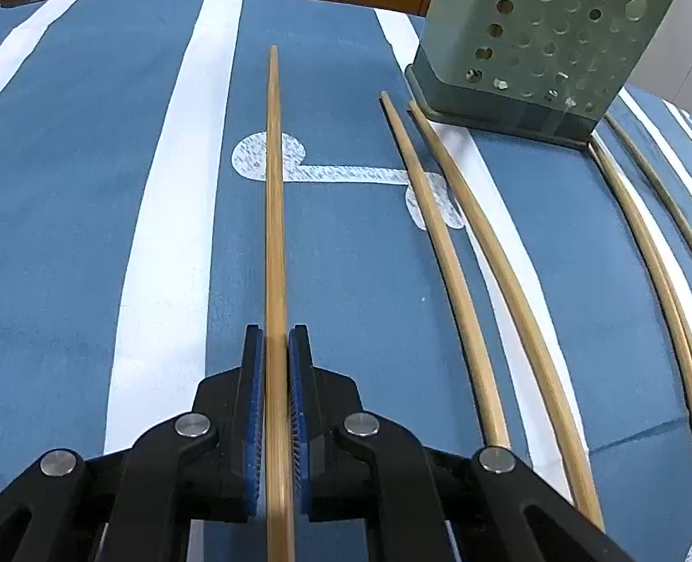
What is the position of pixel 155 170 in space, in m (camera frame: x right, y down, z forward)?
(-0.076, -0.044, 0.159)

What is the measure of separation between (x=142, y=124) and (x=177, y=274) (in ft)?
0.279

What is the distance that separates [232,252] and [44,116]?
0.124 meters

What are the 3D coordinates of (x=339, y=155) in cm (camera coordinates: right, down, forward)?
(-0.2, -5.5, 18.8)

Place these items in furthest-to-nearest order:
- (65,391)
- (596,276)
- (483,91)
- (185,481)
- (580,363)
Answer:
(483,91)
(596,276)
(580,363)
(65,391)
(185,481)

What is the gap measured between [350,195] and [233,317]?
0.239 feet

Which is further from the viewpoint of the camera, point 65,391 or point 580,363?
point 580,363

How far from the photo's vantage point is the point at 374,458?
7.0cm

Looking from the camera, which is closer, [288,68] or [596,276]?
[596,276]

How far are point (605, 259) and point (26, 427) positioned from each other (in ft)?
0.822

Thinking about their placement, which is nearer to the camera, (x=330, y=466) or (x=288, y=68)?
(x=330, y=466)

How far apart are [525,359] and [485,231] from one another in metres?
0.056

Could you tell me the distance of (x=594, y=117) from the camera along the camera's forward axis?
23.3 cm

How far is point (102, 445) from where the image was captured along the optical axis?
102 mm

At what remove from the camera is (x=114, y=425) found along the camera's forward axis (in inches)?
4.15

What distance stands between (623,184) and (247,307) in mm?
239

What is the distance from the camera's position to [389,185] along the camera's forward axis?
0.185m

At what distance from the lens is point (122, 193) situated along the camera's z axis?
149mm

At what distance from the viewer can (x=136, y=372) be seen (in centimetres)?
11.6

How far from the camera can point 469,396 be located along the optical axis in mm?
139

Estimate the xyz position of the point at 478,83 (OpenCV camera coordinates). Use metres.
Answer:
(0.073, -0.101, 0.207)

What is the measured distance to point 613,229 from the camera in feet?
0.697

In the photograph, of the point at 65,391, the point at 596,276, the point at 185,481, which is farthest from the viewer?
the point at 596,276
